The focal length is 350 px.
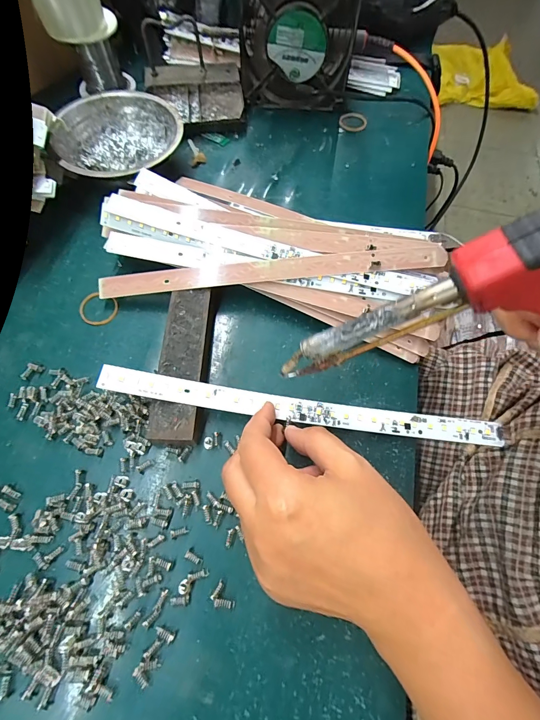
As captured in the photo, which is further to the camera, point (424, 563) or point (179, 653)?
point (179, 653)

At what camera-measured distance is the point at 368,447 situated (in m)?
0.253

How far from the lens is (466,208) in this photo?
131.4 cm

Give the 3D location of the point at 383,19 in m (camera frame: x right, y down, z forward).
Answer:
(0.148, -0.447, 0.456)

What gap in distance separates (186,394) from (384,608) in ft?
0.544

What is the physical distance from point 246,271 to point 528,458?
27.0 centimetres

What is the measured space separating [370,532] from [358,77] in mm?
518

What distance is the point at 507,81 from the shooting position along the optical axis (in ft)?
5.132

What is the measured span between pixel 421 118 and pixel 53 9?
40.6 cm

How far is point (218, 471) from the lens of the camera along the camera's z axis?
241 millimetres

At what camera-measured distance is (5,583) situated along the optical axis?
21.0cm

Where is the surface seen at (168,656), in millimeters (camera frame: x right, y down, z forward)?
(-57, 167, 196)

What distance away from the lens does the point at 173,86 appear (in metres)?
0.413

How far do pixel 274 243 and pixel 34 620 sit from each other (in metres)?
0.294

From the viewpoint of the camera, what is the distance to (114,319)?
0.965 ft

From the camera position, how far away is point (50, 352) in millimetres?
277

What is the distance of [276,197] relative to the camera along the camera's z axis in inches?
14.03

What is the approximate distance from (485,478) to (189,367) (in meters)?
0.277

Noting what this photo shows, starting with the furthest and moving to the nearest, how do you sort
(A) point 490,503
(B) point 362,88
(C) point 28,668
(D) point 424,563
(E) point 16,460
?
(B) point 362,88 → (A) point 490,503 → (E) point 16,460 → (C) point 28,668 → (D) point 424,563

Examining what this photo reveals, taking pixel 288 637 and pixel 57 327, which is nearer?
pixel 288 637

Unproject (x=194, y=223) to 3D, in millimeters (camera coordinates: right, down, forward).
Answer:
(-63, -114, 289)

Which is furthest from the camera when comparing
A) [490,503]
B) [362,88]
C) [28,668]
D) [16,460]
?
[362,88]

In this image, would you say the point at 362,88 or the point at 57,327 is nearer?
the point at 57,327
